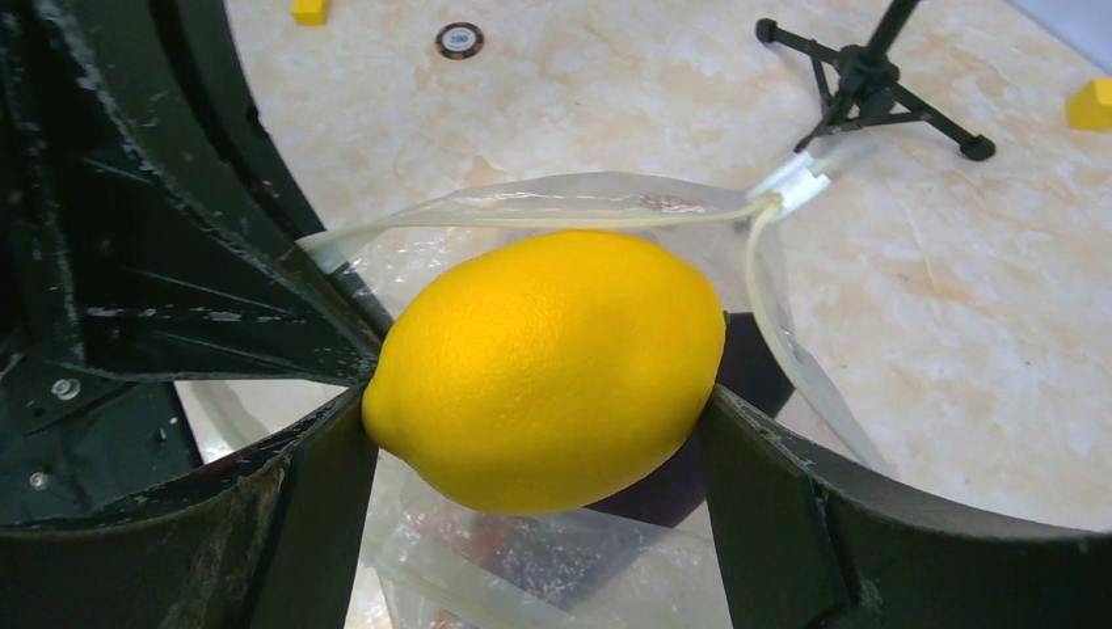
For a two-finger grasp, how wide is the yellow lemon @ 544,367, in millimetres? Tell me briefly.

From the image, the width of the yellow lemon @ 544,367 is estimated at 69 millimetres.

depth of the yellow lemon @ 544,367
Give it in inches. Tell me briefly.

Seen from the camera, the yellow lemon @ 544,367 lies at a depth of 4 inches.

